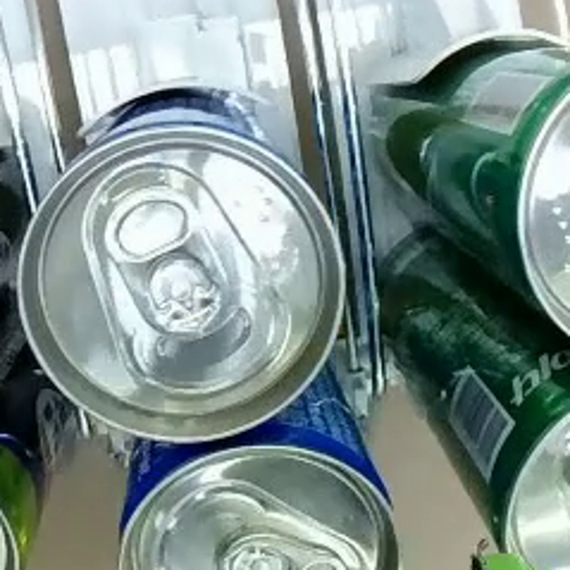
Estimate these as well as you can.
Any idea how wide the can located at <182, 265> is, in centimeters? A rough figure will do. 5 centimeters
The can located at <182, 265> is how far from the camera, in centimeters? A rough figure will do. 13 centimeters
